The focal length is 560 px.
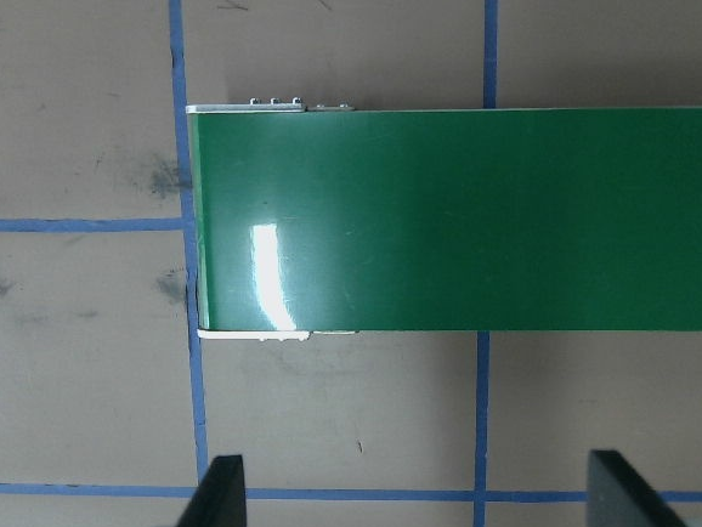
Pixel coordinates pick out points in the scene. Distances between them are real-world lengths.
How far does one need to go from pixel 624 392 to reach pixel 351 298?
25.1cm

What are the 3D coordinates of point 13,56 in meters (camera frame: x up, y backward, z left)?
(0.165, -0.453, 0.267)

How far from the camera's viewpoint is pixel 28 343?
491 millimetres

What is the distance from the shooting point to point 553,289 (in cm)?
38.2

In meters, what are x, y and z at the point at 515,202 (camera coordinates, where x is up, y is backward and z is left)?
(0.041, -0.376, -0.111)

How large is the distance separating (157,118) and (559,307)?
0.339m

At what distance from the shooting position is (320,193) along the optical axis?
384 millimetres

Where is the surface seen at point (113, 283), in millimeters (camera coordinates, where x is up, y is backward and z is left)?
(-17, -477, 198)

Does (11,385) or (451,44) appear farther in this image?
(11,385)

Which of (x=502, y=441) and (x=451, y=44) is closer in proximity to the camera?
(x=451, y=44)

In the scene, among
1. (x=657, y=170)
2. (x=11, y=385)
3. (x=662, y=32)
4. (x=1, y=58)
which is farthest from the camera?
(x=11, y=385)

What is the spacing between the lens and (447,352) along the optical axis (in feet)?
1.526

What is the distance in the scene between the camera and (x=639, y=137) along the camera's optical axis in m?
0.365

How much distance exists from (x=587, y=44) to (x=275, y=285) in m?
0.296

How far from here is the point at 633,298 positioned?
0.379m

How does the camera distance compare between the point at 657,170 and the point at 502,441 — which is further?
the point at 502,441

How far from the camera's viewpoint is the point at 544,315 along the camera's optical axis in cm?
38.5

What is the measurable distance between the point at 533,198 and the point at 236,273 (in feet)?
0.692

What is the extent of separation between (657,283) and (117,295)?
0.418 metres

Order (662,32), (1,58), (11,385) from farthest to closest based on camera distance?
1. (11,385)
2. (1,58)
3. (662,32)

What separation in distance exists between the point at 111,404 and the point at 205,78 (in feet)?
0.947

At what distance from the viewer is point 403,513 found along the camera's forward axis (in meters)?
0.491

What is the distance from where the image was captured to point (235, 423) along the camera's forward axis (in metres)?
0.489
